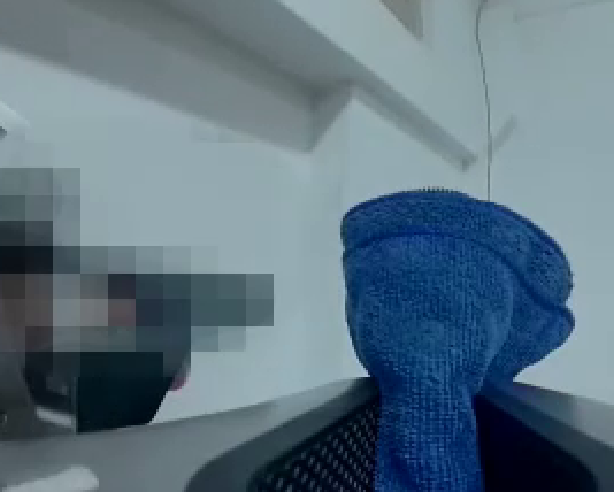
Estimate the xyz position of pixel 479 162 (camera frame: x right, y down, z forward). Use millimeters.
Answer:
(597, -299, 1098)

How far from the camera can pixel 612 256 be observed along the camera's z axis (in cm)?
81.3

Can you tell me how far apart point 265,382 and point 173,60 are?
0.577 meters

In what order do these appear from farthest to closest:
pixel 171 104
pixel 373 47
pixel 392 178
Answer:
pixel 392 178
pixel 373 47
pixel 171 104

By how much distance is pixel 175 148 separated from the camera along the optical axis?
554 millimetres

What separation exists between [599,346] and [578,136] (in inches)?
28.97

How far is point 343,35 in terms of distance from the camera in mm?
574

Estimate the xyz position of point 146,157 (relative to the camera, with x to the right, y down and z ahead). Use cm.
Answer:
(-24.3, -12.3, 52.4)

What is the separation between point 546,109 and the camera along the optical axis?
3.176 feet

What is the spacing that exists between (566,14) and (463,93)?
1.975 feet

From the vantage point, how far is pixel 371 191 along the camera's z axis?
73.5 centimetres

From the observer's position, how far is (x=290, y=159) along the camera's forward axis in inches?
27.99

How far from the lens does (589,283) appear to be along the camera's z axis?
2.846ft

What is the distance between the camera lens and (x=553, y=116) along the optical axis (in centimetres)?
95.2

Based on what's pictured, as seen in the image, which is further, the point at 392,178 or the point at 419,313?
the point at 392,178

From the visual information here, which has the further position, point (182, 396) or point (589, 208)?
point (589, 208)

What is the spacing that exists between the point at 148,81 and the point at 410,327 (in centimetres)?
57.1

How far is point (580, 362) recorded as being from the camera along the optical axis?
879 mm

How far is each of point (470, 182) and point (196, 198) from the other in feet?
3.072

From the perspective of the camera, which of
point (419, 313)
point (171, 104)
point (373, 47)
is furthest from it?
point (373, 47)

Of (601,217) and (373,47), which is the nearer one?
(373,47)

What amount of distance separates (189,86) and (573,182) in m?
1.130

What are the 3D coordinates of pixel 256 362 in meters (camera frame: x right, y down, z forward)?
(-0.099, 0.213, 0.666)
